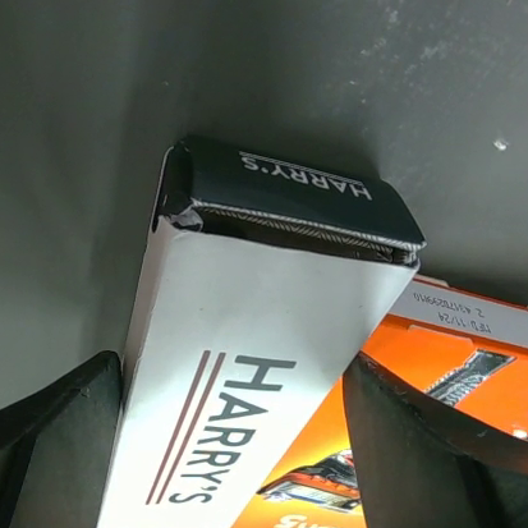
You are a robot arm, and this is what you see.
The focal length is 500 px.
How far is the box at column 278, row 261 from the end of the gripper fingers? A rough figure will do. 5cm
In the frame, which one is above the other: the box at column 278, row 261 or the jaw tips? the box at column 278, row 261
